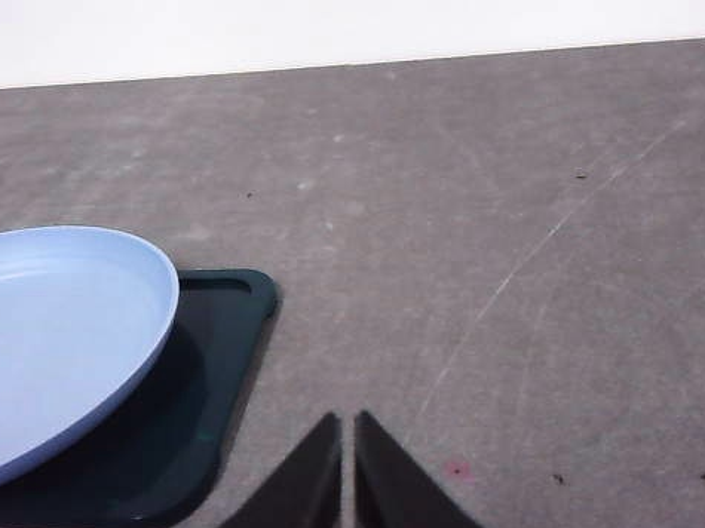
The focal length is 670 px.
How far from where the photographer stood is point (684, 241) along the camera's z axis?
0.378 m

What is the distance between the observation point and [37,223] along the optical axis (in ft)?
1.527

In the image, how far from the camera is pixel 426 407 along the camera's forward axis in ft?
0.944

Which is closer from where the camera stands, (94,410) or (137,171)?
(94,410)

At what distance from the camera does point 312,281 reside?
377 millimetres

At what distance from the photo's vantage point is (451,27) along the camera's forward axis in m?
0.681

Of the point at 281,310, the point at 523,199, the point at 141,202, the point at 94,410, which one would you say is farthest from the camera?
the point at 141,202

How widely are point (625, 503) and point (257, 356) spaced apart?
17.2cm

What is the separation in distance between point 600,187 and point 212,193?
264 mm

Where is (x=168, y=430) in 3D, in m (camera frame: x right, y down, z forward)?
(-0.078, 0.071, 0.283)

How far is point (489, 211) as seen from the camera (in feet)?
1.394

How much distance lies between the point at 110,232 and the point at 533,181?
27.1 cm

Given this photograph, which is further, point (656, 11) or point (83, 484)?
point (656, 11)

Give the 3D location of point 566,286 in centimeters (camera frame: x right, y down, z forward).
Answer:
(11.1, 1.2, 35.0)

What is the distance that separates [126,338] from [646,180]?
33.5cm

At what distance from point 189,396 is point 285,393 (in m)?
0.043

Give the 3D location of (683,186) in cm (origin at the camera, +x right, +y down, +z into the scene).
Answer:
(20.9, -4.9, 42.9)

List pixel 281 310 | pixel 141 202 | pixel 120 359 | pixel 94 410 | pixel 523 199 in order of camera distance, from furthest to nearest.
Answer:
pixel 141 202, pixel 523 199, pixel 281 310, pixel 120 359, pixel 94 410

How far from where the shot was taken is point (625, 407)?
0.278 metres

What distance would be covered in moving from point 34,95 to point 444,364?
0.601m

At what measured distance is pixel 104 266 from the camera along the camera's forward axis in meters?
0.373

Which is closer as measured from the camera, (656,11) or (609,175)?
(609,175)

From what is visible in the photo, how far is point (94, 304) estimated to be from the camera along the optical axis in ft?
1.164
